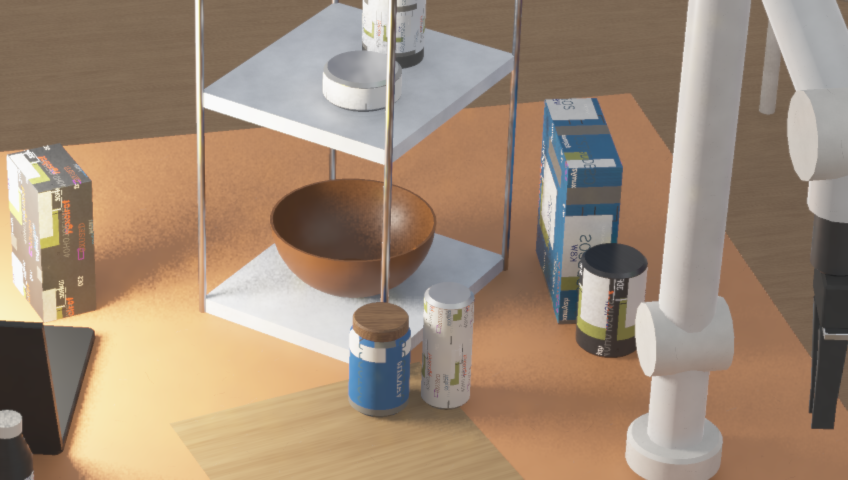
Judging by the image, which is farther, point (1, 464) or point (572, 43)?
point (572, 43)

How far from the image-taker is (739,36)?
263.0cm

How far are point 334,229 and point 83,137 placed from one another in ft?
5.34

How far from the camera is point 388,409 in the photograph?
2.96m

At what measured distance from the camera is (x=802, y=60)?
2.33m

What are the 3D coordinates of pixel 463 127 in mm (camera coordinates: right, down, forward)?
(50, -144, 3545)

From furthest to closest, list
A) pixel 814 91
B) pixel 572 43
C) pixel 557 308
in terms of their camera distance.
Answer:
1. pixel 572 43
2. pixel 557 308
3. pixel 814 91

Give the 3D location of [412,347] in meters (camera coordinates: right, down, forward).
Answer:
(-0.013, 0.120, 3.089)

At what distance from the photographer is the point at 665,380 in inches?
111.83

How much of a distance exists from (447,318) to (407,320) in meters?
0.04

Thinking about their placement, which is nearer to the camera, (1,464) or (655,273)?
(1,464)

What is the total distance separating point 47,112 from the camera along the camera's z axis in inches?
190.86

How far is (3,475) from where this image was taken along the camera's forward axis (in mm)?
2693

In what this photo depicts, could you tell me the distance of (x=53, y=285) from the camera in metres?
3.10

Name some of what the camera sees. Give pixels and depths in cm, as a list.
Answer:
- can (610, 299): 304.5 cm
- box (52, 232): 306.2 cm

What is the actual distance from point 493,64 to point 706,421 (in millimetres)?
472

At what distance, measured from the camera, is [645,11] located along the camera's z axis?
207.51 inches

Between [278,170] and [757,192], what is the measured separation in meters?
1.45
